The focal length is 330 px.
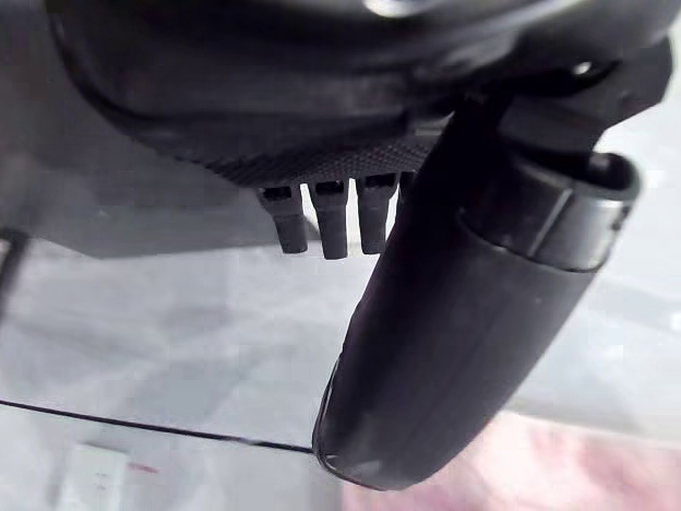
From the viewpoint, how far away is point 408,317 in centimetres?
5.6

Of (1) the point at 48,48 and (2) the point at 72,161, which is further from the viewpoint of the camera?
(2) the point at 72,161

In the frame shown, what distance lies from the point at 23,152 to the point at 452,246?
0.181 m

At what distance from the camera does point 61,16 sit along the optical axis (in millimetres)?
47

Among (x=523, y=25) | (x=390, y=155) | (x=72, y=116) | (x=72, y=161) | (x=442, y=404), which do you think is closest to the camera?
(x=523, y=25)

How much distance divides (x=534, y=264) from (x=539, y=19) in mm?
30

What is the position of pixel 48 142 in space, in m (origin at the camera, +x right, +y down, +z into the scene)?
(-0.115, -0.044, 0.138)

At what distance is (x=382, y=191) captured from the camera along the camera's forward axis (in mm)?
120

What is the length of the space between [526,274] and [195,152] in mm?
62

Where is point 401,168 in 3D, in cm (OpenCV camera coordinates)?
(1.6, -2.3, 8.8)

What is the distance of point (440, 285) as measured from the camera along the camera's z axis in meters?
0.051

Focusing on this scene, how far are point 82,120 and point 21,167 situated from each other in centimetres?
6.2

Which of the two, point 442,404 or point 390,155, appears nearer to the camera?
point 442,404

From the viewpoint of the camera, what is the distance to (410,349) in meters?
0.058

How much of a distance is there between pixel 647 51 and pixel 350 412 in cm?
8.8

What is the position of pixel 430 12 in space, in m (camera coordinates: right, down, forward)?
(0.011, -0.029, 0.040)

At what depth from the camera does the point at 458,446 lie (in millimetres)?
86

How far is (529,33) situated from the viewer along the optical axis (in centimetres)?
3.9

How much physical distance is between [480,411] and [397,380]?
16mm

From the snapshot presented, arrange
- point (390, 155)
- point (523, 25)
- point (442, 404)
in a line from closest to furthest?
point (523, 25), point (442, 404), point (390, 155)

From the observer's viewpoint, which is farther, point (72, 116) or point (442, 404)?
point (72, 116)

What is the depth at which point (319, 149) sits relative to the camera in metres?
0.072

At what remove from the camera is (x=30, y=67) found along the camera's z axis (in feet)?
0.327
